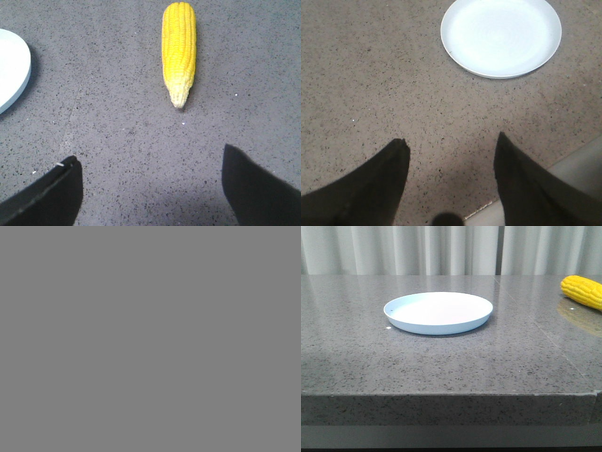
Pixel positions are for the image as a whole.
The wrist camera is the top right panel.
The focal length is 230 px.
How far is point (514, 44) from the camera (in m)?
0.360
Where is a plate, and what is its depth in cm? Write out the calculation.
Location: (500, 35)
Endpoints: (441, 39), (560, 39)
Apparent size = 560 - 441 = 119 px
True size: about 17.7 cm
Depth = focal length * true size / apparent size = 230 * 17.7 / 119 = 34.2 cm
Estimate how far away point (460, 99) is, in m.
0.330
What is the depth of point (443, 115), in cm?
32.2
